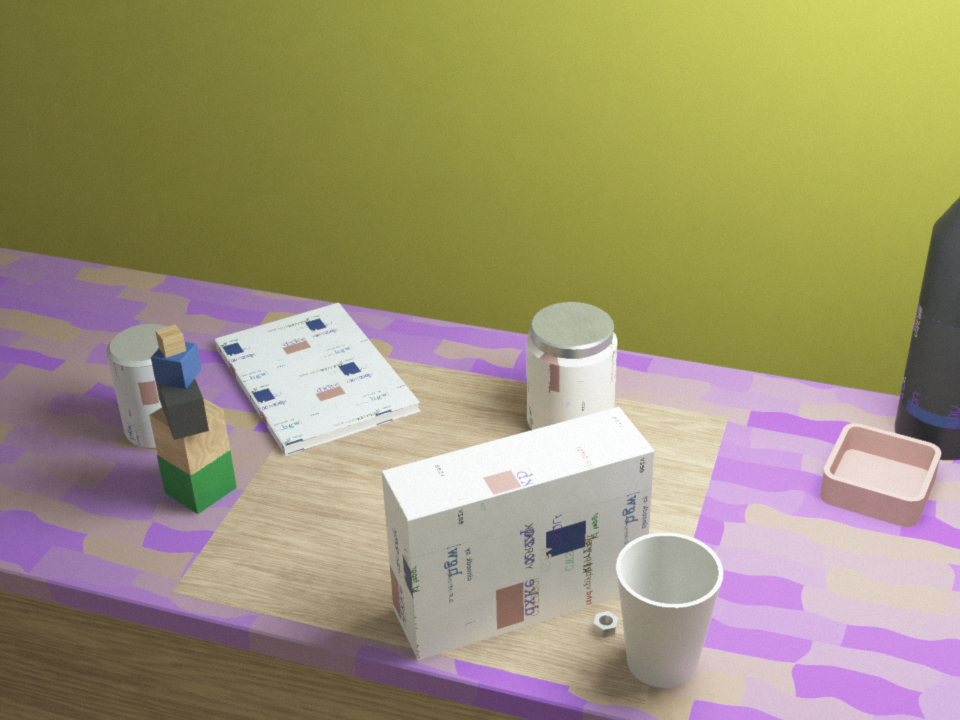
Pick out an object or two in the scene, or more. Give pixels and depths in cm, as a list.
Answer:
- block (183, 409): 121.6 cm
- box (514, 529): 109.3 cm

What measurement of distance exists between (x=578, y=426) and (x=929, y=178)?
2.106 ft

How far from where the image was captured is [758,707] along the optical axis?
3.564 ft

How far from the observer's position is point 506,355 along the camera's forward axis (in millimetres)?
1498

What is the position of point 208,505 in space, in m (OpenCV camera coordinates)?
(-0.263, 0.141, 1.300)

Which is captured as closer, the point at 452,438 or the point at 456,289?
the point at 452,438

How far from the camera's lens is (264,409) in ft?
4.62

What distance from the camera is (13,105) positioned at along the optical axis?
1.90 meters

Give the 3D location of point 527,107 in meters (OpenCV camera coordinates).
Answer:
(0.058, -0.309, 1.644)

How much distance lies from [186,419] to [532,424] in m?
0.35

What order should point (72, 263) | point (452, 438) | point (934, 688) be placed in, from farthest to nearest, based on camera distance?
point (72, 263) > point (452, 438) > point (934, 688)

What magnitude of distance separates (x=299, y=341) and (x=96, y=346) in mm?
237

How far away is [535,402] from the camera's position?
1350 mm

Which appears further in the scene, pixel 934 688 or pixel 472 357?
pixel 472 357

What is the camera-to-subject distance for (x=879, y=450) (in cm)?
133.1

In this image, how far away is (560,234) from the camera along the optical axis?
173.1 centimetres

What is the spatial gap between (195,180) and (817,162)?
848mm

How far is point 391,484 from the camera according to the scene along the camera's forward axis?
1078 millimetres
